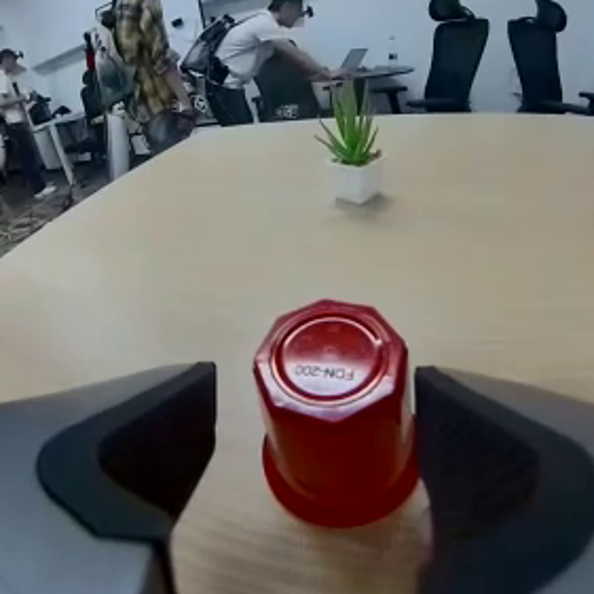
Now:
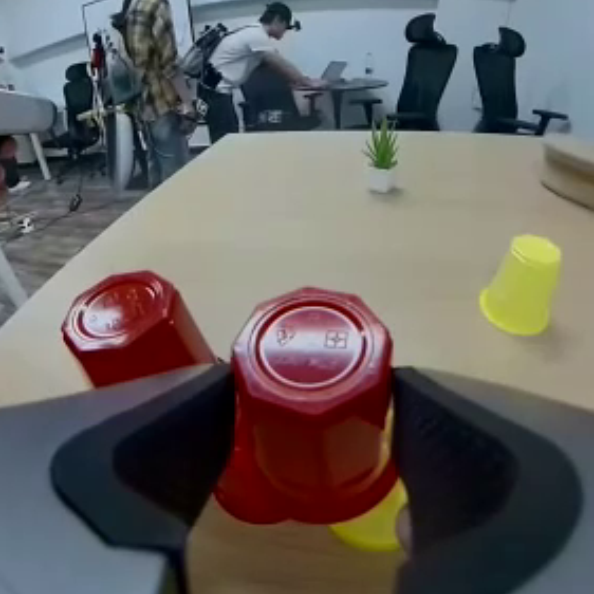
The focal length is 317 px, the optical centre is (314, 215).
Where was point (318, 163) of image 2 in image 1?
[284, 161]
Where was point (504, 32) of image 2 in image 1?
[541, 3]
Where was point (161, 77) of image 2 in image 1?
[153, 73]
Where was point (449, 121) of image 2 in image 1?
[483, 106]
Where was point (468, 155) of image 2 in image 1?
[503, 141]
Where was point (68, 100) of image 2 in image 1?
[86, 105]
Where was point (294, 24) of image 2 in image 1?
[307, 10]
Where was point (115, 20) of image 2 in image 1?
[104, 17]
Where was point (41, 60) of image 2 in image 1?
[63, 66]
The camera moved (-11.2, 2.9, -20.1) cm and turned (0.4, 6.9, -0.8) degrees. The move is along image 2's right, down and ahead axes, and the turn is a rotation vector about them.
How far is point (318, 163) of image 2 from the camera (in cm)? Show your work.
In image 1: (284, 161)
Lens distortion: small
Corrected for the turn = (284, 161) rotated by (-0.4, -6.9, 0.8) degrees = (246, 162)
Parallax in x = 246 - 318 = -72 px
Pixels from centre = 246 - 314 = -68 px
Depth = (focal length * move right - pixels from centre * move ahead) / parallax = (317 * (-11.2) - (-68) * (-20.1)) / (-72) = (-3550.4 - 1366.8) / (-72) = -4917.2 / (-72) = 68.3 cm
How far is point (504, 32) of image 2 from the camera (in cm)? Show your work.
In image 1: (541, 3)
Lens distortion: too large to triangulate
Depth ≈ 157.9 cm
